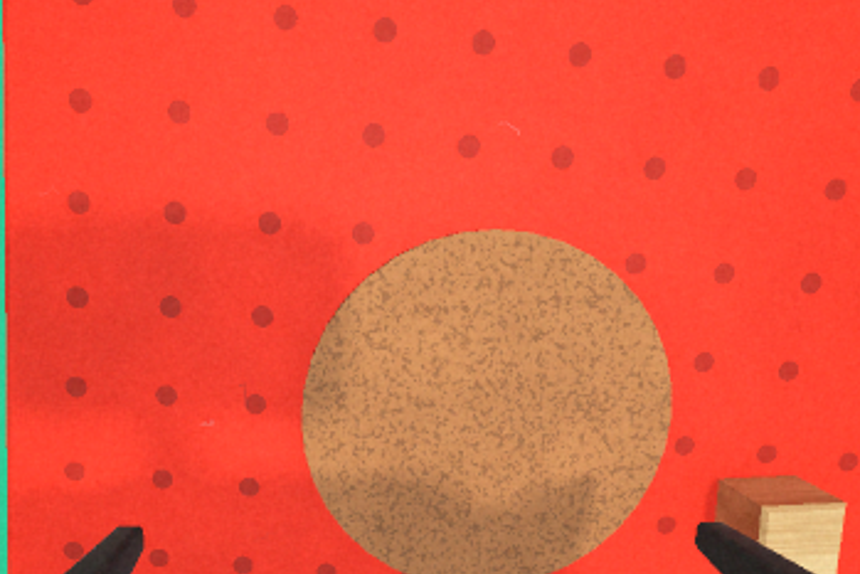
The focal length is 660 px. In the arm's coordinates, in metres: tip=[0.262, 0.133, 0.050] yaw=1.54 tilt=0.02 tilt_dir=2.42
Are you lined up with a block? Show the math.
Block: at (784, 518)
Going straight down, the gripper lands at: (399, 459)
Gap right in the picture ≈ 0.090 m
Gap up in the picture ≈ -0.010 m
Picture right, in the arm's axes = (cos(yaw), sin(yaw)) = (cos(1.54), sin(1.54)) = (0.031, 1.000)
Picture up, in the arm's axes = (-sin(yaw), cos(yaw)) = (-1.000, 0.031)
Move = gap right * picture right + gap up * picture up = 0.090 * (0.031, 1.000) + (-0.010) * (-1.000, 0.031) = (0.013, 0.090) m
Goal = tip + move = (0.262, 0.133) + (0.013, 0.090) = (0.275, 0.223) m
Length of the move = sqrt(0.013^2 + 0.090^2) = 0.091 m
Lined up (within 0.02 m)? 0.091 >= 0.02, so no
